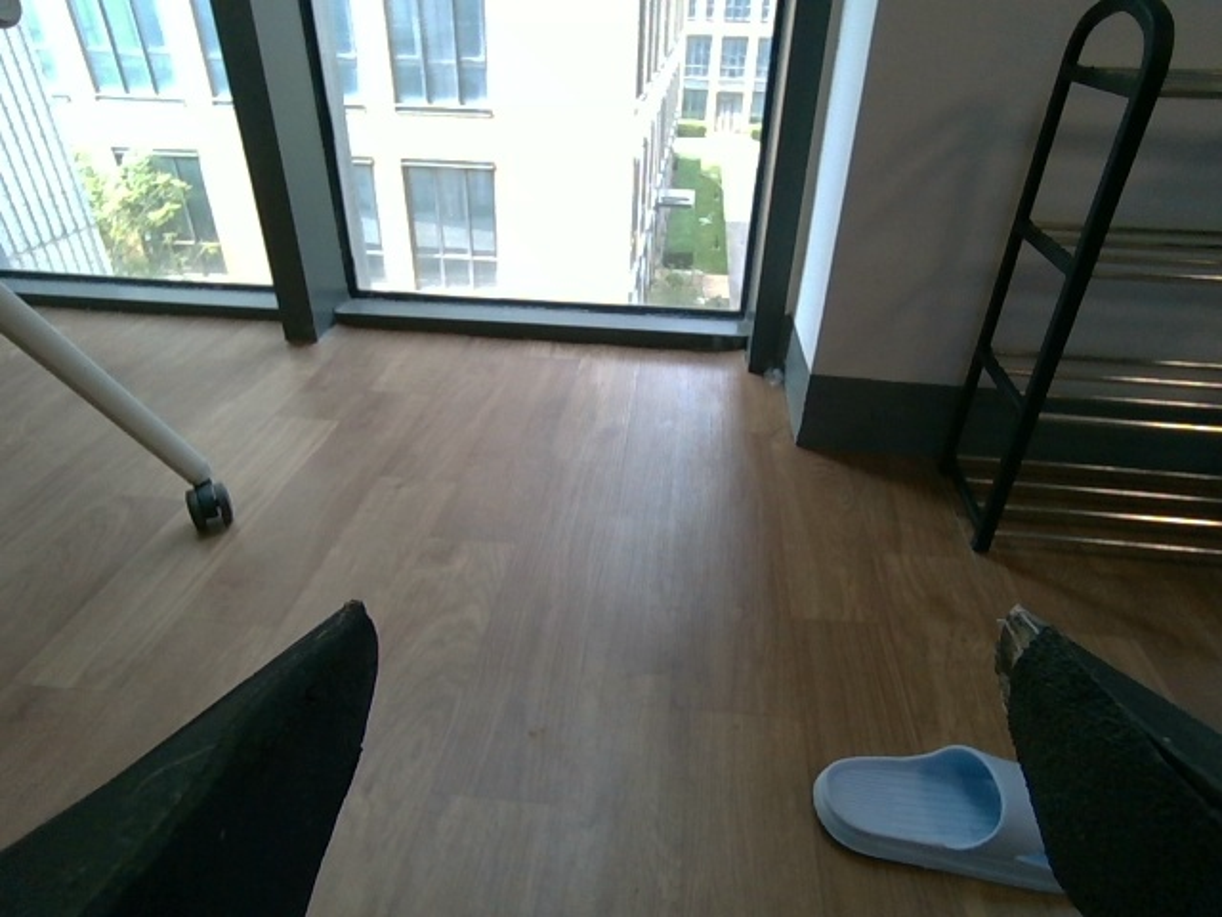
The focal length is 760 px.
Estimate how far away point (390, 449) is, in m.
1.078
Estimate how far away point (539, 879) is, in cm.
56.0
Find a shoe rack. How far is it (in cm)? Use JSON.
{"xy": [1068, 285], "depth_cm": 69.7}
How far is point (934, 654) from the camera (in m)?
0.747
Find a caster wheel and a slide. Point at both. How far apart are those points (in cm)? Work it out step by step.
Caster wheel: pixel (205, 505), depth ≈ 90.0 cm
Slide: pixel (928, 801), depth ≈ 58.1 cm
Gap in the image plane ≈ 75.7 cm
Depth gap = 90.0 - 58.1 = 31.9 cm
Total distance = √(gap in the image plane² + depth gap²) = √(75.7² + 31.9²) = 82.1 cm
